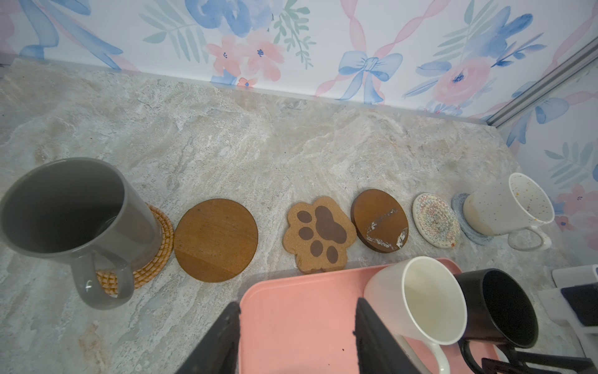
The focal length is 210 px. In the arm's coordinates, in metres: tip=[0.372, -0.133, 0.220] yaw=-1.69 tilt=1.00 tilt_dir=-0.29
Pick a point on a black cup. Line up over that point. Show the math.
Black cup: pixel (501, 314)
Going straight down, the gripper lands at: (255, 313)
Gap right in the image ≈ 0.320 m
Gap up in the image ≈ -0.004 m
Image right, in the arm's axes = (cos(yaw), sin(yaw)) = (cos(-1.69), sin(-1.69)) = (-0.119, -0.993)
Image up, in the arm's axes = (-sin(yaw), cos(yaw)) = (0.993, -0.119)
Move = gap right * image right + gap up * image up = 0.320 * (-0.119, -0.993) + (-0.004) * (0.993, -0.119) = (-0.042, -0.317) m
Goal = tip + move = (0.372, -0.133) + (-0.042, -0.317) = (0.330, -0.450) m
Length of the move = sqrt((-0.042)^2 + (-0.317)^2) = 0.320 m
Lined up already (within 0.02 m)? 0.320 >= 0.02, so no
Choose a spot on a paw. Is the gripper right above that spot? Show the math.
Paw: pixel (320, 234)
Going straight down, the gripper lands at: (255, 313)
Gap right in the image ≈ 0.092 m
Gap up in the image ≈ 0.100 m
Image right, in the arm's axes = (cos(yaw), sin(yaw)) = (cos(-1.69), sin(-1.69)) = (-0.119, -0.993)
Image up, in the arm's axes = (-sin(yaw), cos(yaw)) = (0.993, -0.119)
Move = gap right * image right + gap up * image up = 0.092 * (-0.119, -0.993) + 0.100 * (0.993, -0.119) = (0.088, -0.103) m
Goal = tip + move = (0.372, -0.133) + (0.088, -0.103) = (0.460, -0.236) m
Length of the move = sqrt(0.088^2 + (-0.103)^2) = 0.135 m
Lined up (within 0.02 m)? 0.135 >= 0.02, so no
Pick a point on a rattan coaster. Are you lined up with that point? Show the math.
Rattan coaster: pixel (150, 270)
Going straight down, the gripper lands at: (255, 313)
Gap right in the image ≈ -0.130 m
Gap up in the image ≈ 0.043 m
Image right, in the arm's axes = (cos(yaw), sin(yaw)) = (cos(-1.69), sin(-1.69)) = (-0.119, -0.993)
Image up, in the arm's axes = (-sin(yaw), cos(yaw)) = (0.993, -0.119)
Move = gap right * image right + gap up * image up = -0.130 * (-0.119, -0.993) + 0.043 * (0.993, -0.119) = (0.058, 0.124) m
Goal = tip + move = (0.372, -0.133) + (0.058, 0.124) = (0.430, -0.009) m
Length of the move = sqrt(0.058^2 + 0.124^2) = 0.137 m
Lined up (within 0.02 m)? 0.137 >= 0.02, so no
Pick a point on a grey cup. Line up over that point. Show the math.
Grey cup: pixel (75, 217)
Going straight down, the gripper lands at: (255, 313)
Gap right in the image ≈ -0.192 m
Gap up in the image ≈ 0.080 m
Image right, in the arm's axes = (cos(yaw), sin(yaw)) = (cos(-1.69), sin(-1.69)) = (-0.119, -0.993)
Image up, in the arm's axes = (-sin(yaw), cos(yaw)) = (0.993, -0.119)
Move = gap right * image right + gap up * image up = -0.192 * (-0.119, -0.993) + 0.080 * (0.993, -0.119) = (0.102, 0.181) m
Goal = tip + move = (0.372, -0.133) + (0.102, 0.181) = (0.474, 0.048) m
Length of the move = sqrt(0.102^2 + 0.181^2) = 0.208 m
Lined up already (within 0.02 m)? 0.208 >= 0.02, so no
